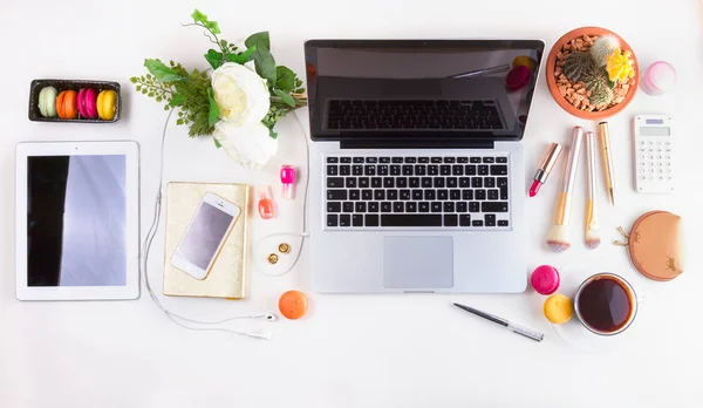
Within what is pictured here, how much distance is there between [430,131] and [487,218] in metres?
0.19

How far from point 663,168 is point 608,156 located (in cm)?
11

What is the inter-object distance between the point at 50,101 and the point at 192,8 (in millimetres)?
314

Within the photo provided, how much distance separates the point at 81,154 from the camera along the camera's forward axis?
96cm

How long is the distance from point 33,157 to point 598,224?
1.07 metres

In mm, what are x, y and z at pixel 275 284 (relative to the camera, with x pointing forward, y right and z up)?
(953, -142, -151)

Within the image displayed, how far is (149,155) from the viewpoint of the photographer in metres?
0.97

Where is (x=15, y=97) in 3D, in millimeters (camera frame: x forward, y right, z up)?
(985, -653, 206)

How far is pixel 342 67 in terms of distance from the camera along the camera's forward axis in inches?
30.6

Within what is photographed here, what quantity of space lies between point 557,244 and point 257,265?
0.56m

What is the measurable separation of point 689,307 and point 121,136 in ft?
3.64

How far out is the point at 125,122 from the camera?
97cm

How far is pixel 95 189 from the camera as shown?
0.96m

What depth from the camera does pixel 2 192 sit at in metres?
0.98

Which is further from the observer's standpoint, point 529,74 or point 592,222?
point 592,222

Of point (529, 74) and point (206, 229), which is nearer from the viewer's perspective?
point (529, 74)

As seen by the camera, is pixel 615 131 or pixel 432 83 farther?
pixel 615 131

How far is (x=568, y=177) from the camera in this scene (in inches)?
36.6

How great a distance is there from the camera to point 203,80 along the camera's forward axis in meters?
0.88

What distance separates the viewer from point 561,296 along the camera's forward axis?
0.91m

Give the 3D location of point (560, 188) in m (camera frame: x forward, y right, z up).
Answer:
(0.95, 0.39, 0.03)
